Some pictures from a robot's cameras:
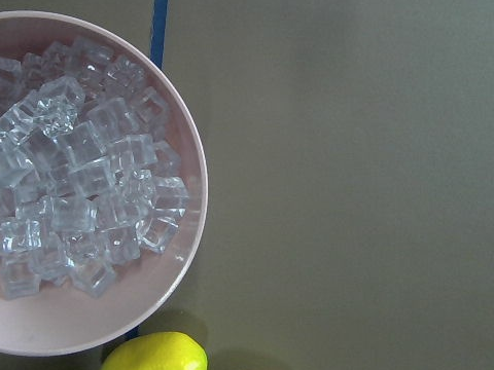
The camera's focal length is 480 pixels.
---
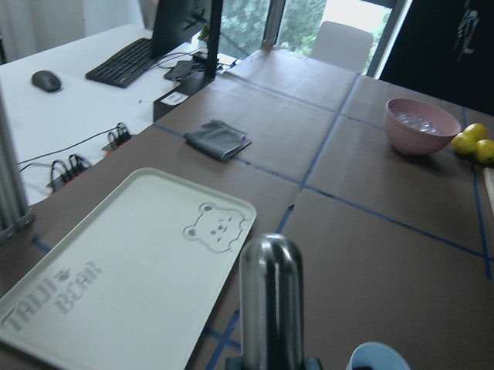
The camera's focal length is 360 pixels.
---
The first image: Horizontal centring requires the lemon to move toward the right.
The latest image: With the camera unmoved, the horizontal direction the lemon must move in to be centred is left.
